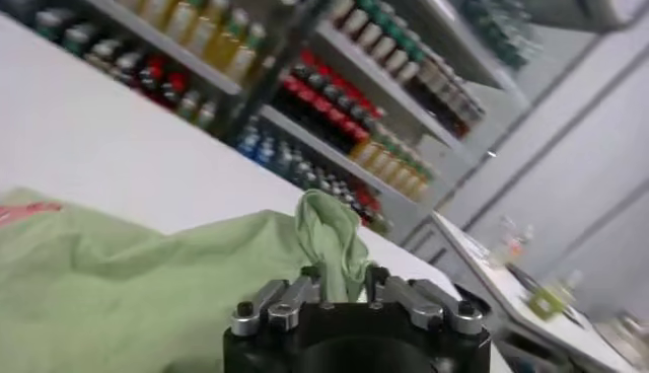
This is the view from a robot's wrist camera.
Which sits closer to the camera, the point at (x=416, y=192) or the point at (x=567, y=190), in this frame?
point at (x=416, y=192)

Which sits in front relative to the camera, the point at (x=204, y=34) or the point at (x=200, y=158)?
point at (x=200, y=158)

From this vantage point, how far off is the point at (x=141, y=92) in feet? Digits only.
3.6

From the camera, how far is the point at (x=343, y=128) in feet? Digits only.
4.5

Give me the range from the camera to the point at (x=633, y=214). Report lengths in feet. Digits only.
9.8

